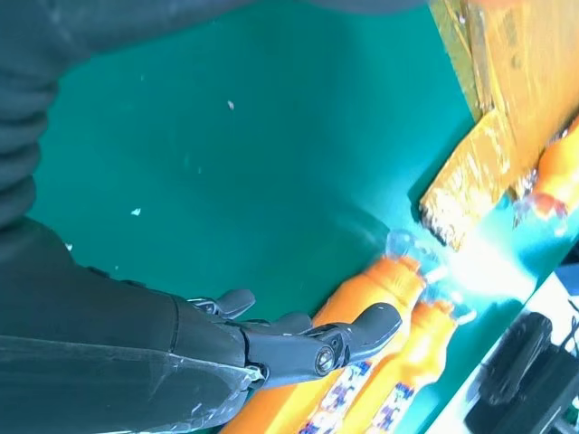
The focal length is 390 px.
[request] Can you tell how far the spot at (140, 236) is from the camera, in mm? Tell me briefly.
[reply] In camera coordinates, the spot at (140, 236) has a depth of 247 millimetres.
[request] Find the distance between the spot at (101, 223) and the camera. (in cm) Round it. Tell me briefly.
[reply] Looking through the camera, the spot at (101, 223) is about 23 centimetres away.
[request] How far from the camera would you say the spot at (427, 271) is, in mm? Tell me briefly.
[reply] From the lens, the spot at (427, 271) is about 349 millimetres away.
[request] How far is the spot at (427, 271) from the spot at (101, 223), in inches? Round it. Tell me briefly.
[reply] distance from the spot at (427, 271) to the spot at (101, 223) is roughly 11 inches
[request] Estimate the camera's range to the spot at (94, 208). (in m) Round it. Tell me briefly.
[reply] From where the picture was taken, the spot at (94, 208) is about 0.23 metres away.
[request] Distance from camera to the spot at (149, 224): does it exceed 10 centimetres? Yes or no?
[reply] yes
